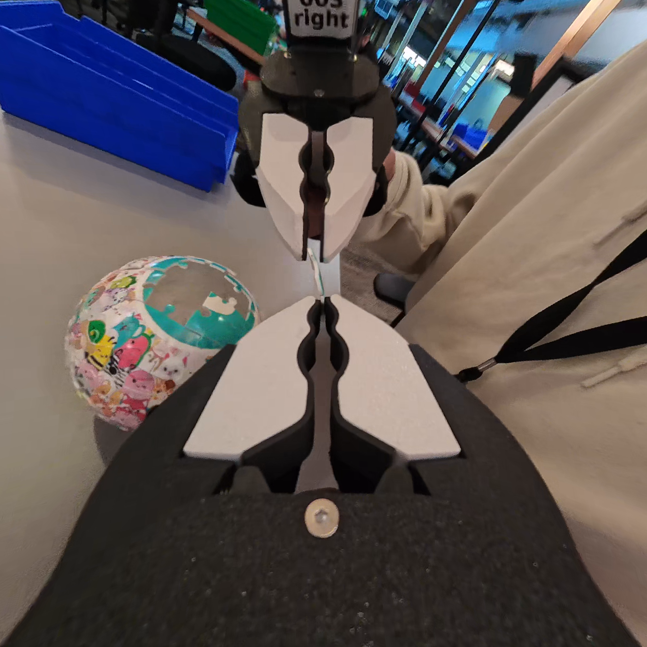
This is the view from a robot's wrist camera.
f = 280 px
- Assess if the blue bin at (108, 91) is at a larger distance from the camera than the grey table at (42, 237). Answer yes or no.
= yes
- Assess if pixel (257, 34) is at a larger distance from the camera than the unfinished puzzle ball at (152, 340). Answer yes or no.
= yes
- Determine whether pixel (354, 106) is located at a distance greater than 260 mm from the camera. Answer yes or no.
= no
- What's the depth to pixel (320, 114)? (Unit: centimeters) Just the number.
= 17.3
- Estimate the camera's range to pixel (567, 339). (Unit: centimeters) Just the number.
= 21.3
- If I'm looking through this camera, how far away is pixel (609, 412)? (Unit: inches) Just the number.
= 7.5
